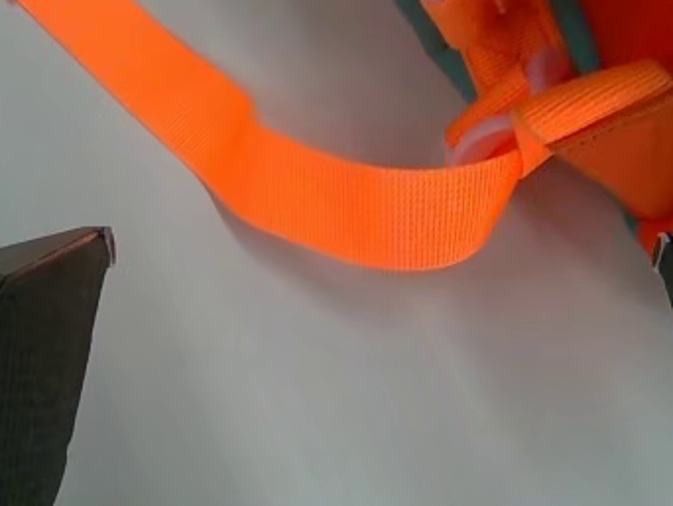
[INFO] measured distance the loose orange strap seen at (254, 154) to point (311, 382) (mm): 55
[INFO] point (311, 382) depth from viewpoint (mm): 179
[INFO] the loose orange strap seen at (254, 154) distance from viewpoint (mm): 184
[INFO] distance from camera to point (111, 12) (mm): 204
[INFO] point (506, 479) camera distance (mm): 168
[INFO] measured distance point (506, 479) to point (209, 416) (mm): 66
[INFO] point (16, 60) minus point (589, 156) depth (mm): 58
[INFO] point (250, 434) distance from lens (mm): 174
